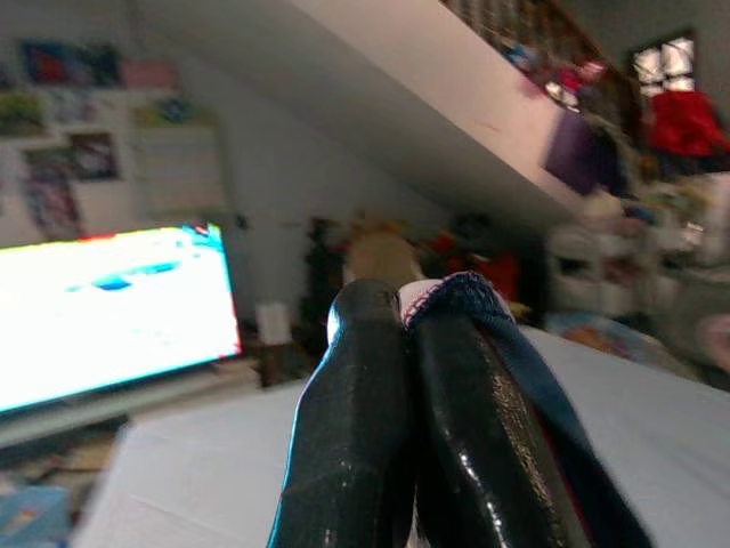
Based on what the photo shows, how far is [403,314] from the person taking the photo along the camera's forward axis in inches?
3.20

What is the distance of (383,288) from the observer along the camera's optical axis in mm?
88

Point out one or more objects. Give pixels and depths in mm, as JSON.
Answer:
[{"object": "hem", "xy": [457, 291], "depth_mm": 82}]

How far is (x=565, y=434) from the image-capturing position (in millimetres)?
76

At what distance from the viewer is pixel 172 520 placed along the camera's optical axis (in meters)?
0.456

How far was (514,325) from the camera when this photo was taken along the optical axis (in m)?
0.086

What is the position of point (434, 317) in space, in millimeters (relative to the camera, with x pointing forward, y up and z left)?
(78, -7, -11)

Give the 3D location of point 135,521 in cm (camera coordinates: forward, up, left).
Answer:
(46.3, -24.7, 23.6)

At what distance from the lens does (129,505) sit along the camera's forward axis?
1.610 feet

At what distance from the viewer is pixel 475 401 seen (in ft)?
0.198

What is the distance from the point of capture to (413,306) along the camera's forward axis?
81 millimetres
